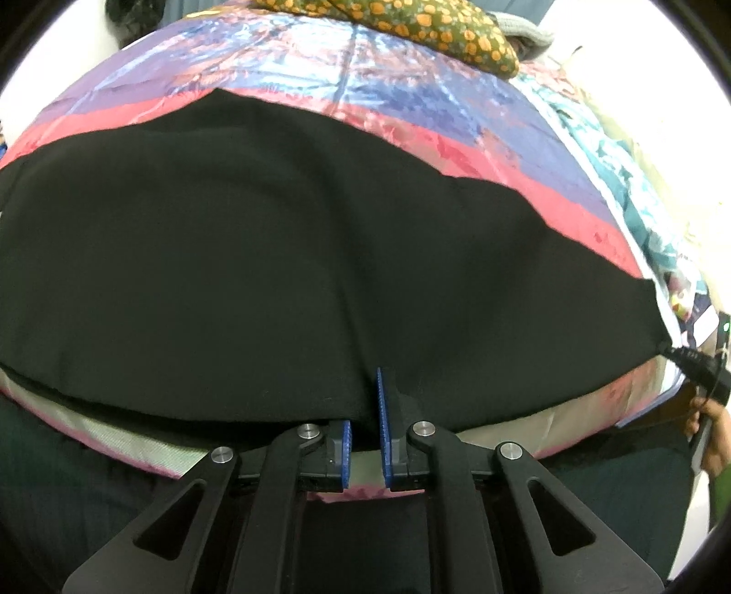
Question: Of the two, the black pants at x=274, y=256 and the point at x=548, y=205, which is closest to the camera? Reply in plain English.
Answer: the black pants at x=274, y=256

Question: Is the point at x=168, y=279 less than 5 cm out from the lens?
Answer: No.

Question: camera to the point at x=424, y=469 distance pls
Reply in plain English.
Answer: Approximately 6.6 cm.

